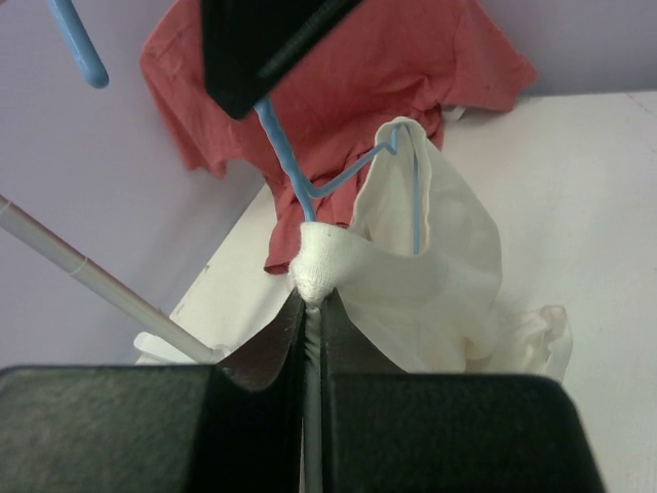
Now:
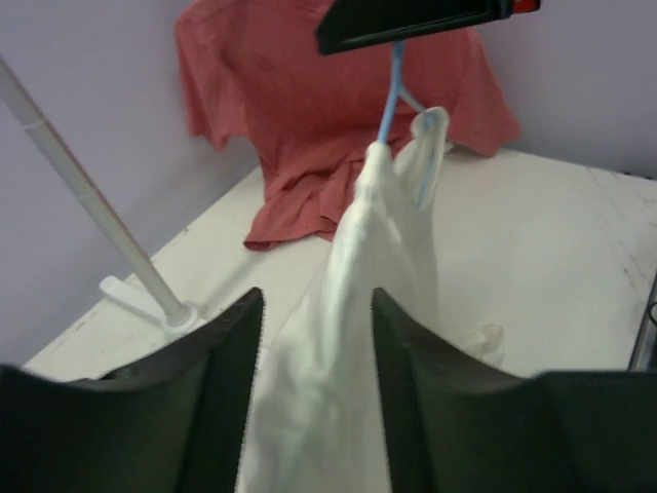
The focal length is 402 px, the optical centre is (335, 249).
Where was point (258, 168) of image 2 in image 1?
[265, 186]
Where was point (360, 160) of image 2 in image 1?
[367, 151]
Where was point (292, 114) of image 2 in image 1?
[284, 121]
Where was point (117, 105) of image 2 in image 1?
[105, 160]
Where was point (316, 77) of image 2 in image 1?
[298, 76]
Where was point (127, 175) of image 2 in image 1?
[134, 227]
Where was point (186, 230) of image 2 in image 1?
[207, 267]
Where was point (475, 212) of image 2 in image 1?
[505, 177]
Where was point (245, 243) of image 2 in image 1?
[266, 269]
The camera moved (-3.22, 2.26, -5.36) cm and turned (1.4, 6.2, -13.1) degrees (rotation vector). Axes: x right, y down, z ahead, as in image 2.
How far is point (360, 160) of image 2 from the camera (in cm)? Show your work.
Same point in image 1: (367, 151)
Lens distortion: small
Without the rotation = (367, 151) rotated by (-1.4, -6.2, 13.1) degrees = (344, 167)
Parallax in x = 344 - 360 = -16 px
Pixels from centre = 344 - 335 = 9 px
Depth = (focal length * move right - pixels from centre * move ahead) / parallax = (402 * (-3.22) - 9 * (-5.36)) / (-16) = (-1294.44 - (-48.24)) / (-16) = -1246.2 / (-16) = 77.9 cm
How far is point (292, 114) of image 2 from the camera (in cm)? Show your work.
Same point in image 1: (284, 121)
Lens distortion: small
Without the rotation = (284, 121) rotated by (-1.4, -6.2, 13.1) degrees = (270, 117)
Parallax in x = 270 - 292 = -22 px
Pixels from centre = 270 - 335 = -65 px
Depth = (focal length * move right - pixels from centre * move ahead) / parallax = (402 * (-3.22) - (-65) * (-5.36)) / (-22) = (-1294.44 - 348.4) / (-22) = -1642.84 / (-22) = 74.7 cm
